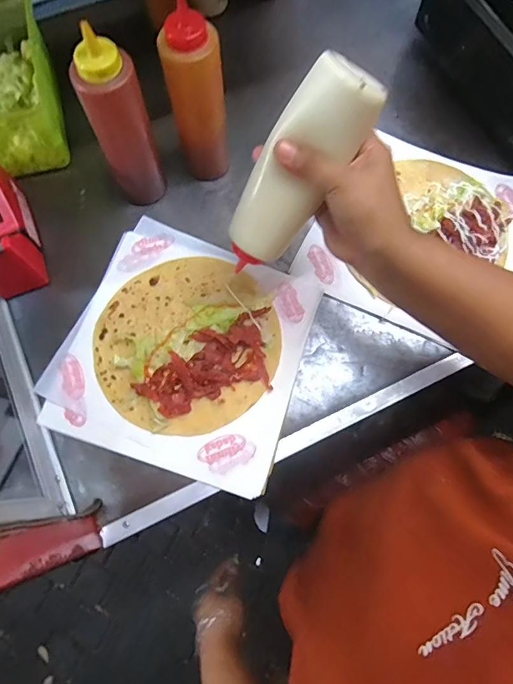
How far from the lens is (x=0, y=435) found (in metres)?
0.478

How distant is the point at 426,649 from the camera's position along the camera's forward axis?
0.727 feet

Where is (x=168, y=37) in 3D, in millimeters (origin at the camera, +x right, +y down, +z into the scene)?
(-82, -287, 397)

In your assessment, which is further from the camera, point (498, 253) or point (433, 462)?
point (498, 253)

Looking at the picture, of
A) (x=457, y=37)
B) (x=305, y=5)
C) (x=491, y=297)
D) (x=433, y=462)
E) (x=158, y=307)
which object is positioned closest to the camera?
(x=491, y=297)

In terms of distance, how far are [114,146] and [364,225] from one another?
0.294m

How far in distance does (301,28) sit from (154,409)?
623 millimetres

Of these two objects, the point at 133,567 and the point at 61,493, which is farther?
the point at 133,567

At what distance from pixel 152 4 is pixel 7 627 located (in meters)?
1.676

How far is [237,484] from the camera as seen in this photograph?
0.441m

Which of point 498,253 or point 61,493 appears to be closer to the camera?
point 61,493

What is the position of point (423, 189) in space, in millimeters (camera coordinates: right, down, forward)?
(219, -200, 552)

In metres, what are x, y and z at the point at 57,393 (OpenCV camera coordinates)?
(-0.221, 0.057, 0.468)

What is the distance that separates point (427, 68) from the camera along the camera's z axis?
622 mm

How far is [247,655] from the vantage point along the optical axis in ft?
3.970

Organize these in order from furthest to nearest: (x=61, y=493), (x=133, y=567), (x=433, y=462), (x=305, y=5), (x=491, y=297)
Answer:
1. (x=133, y=567)
2. (x=305, y=5)
3. (x=61, y=493)
4. (x=433, y=462)
5. (x=491, y=297)

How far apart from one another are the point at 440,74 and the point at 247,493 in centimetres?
63.6

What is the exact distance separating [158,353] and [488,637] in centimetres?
37.6

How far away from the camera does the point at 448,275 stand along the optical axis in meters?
0.350

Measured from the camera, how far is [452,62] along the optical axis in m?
0.587

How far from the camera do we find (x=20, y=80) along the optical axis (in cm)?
56.5

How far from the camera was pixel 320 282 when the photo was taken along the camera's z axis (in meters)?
0.512

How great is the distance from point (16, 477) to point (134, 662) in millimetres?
1237
